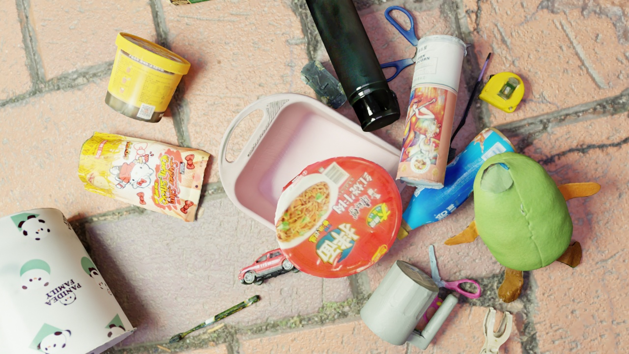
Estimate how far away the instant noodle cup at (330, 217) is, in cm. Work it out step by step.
Opposite edges: (274, 215), (402, 215)
Actual size ≈ 19.2 cm
Apparent size = 402 − 274 = 128 px
Focal length ≈ 450 px
Depth = focal length × actual size / apparent size = 450 × 19.2 / 128 = 67.5 cm
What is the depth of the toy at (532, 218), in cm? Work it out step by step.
Opposite edges: (553, 180), (499, 299)
Actual size ≈ 18.9 cm
Apparent size = √((553 − 499)² + (299 − 180)²) = 131 px
Depth = focal length × actual size / apparent size = 450 × 18.9 / 131 = 64.9 cm
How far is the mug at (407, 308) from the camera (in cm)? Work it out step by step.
Opposite edges: (428, 276), (383, 340)
Actual size ≈ 12.3 cm
Apparent size = √((428 − 383)² + (340 − 276)²) = 78 px
Depth = focal length × actual size / apparent size = 450 × 12.3 / 78 = 71.0 cm
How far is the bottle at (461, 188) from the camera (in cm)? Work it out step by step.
Opposite edges: (397, 236), (508, 138)
Actual size ≈ 22.8 cm
Apparent size = √((508 − 397)² + (236 − 138)²) = 148 px
Depth = focal length × actual size / apparent size = 450 × 22.8 / 148 = 69.3 cm
